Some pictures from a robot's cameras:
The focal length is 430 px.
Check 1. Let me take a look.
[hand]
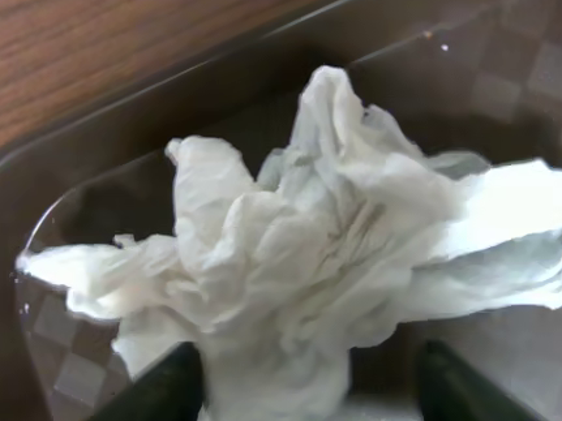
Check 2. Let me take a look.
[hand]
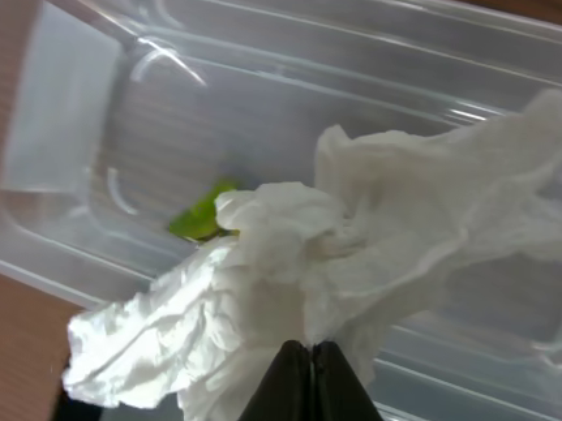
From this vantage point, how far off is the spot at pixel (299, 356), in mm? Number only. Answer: 84
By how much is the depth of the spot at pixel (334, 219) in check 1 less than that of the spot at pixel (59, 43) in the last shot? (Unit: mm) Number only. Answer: 125
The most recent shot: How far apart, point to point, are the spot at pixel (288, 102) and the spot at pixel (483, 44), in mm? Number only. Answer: 112
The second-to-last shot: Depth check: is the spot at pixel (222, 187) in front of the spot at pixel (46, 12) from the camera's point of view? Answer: Yes
